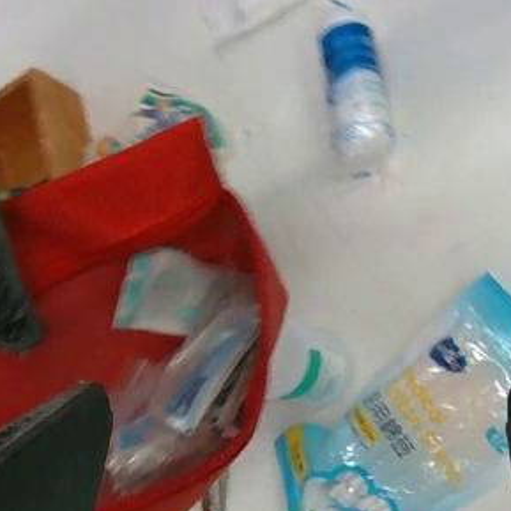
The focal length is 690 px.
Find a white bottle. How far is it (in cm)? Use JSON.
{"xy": [358, 101], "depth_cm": 38.9}
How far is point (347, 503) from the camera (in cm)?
37.0
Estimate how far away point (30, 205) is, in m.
0.205
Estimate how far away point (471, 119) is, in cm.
38.9
